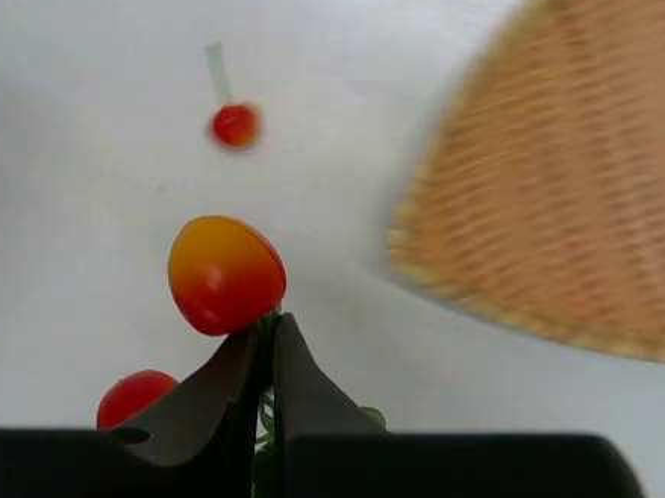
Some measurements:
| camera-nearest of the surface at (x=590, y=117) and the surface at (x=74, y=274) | the surface at (x=590, y=117) |
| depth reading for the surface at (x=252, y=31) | 30.3 centimeters |
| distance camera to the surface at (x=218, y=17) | 30.4 centimeters |
